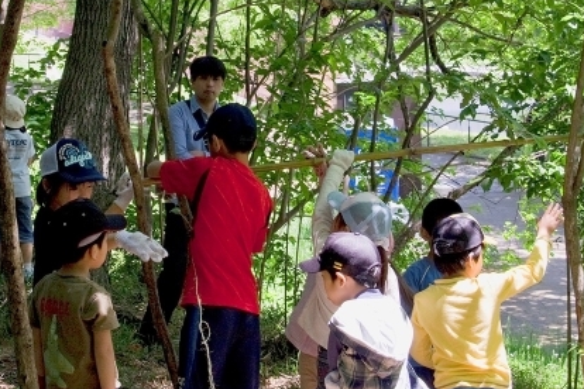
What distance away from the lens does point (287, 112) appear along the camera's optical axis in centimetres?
612

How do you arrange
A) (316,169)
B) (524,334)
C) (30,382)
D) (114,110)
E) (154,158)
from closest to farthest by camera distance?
(30,382), (114,110), (316,169), (154,158), (524,334)

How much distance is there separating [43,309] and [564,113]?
11.7ft

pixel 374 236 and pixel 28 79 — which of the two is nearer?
pixel 374 236

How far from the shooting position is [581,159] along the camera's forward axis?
14.9ft

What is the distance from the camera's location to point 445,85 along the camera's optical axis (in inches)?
238

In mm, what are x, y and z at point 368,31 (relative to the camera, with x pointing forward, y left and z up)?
(9008, -652, 1382)

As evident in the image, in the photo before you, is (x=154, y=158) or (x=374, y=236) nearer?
(x=374, y=236)

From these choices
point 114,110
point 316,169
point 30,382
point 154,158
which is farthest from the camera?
point 154,158

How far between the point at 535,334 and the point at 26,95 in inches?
255

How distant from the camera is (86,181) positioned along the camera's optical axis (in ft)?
14.9

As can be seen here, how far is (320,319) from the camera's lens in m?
4.68

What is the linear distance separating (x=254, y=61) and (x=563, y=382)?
3.22 m

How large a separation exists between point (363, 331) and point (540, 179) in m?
2.67

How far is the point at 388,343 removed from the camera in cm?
367

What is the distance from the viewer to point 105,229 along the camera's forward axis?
3788 millimetres

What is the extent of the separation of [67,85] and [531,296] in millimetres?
9699

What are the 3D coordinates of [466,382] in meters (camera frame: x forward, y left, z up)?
(4.23, -0.69, -0.74)

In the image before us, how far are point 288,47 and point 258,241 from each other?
2.09 metres

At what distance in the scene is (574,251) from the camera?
183 inches

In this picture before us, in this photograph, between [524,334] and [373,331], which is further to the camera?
[524,334]

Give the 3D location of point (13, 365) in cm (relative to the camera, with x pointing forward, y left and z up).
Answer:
(609, 157, -97)

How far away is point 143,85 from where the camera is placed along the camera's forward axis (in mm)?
8277
